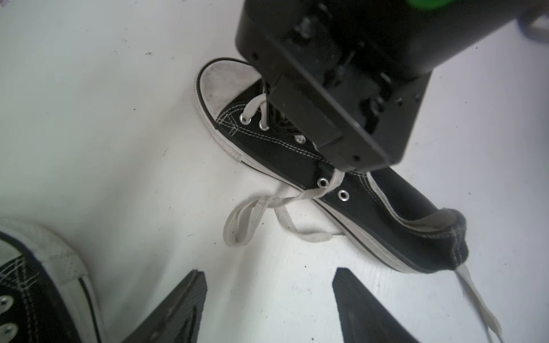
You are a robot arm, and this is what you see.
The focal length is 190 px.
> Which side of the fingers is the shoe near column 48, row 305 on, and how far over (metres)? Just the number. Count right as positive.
-0.137
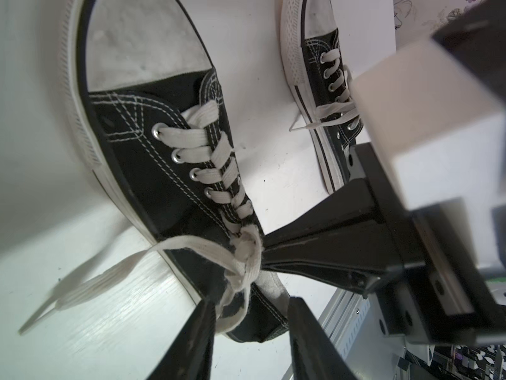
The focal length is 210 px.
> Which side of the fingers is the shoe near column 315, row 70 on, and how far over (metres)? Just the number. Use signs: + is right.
0.064
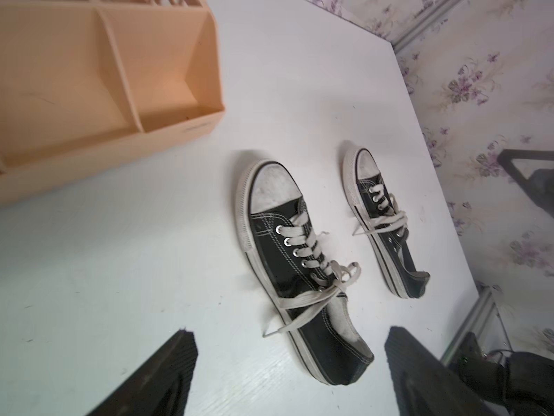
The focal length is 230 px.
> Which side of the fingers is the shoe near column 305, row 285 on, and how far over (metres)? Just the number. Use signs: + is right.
0.014
